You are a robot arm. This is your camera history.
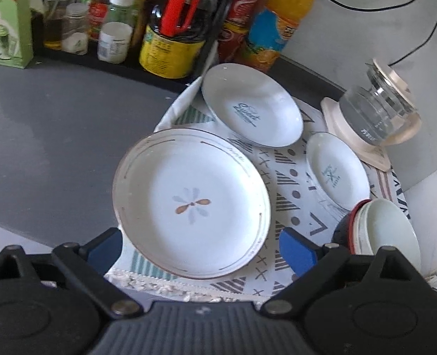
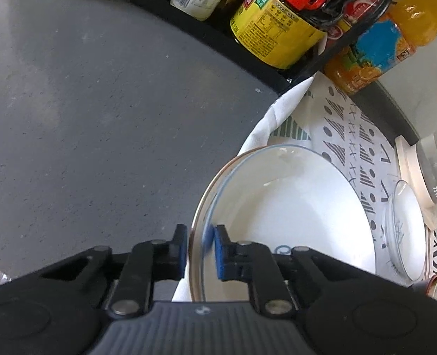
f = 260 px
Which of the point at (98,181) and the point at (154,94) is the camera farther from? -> The point at (154,94) sits farther back.
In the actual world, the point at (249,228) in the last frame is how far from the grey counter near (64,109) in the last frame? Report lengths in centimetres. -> Roughly 17.5 centimetres.
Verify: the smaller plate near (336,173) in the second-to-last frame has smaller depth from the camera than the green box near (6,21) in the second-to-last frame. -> no
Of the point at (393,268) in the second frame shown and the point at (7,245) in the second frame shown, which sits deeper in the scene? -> I think the point at (393,268) in the second frame shown.
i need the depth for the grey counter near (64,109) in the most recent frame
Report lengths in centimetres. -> 17.9 centimetres from the camera.
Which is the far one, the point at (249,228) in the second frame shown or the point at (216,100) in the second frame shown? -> My answer is the point at (216,100) in the second frame shown.
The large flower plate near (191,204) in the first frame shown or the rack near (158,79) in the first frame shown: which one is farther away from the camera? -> The rack is the farther one.
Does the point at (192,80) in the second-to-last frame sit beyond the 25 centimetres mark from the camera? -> yes
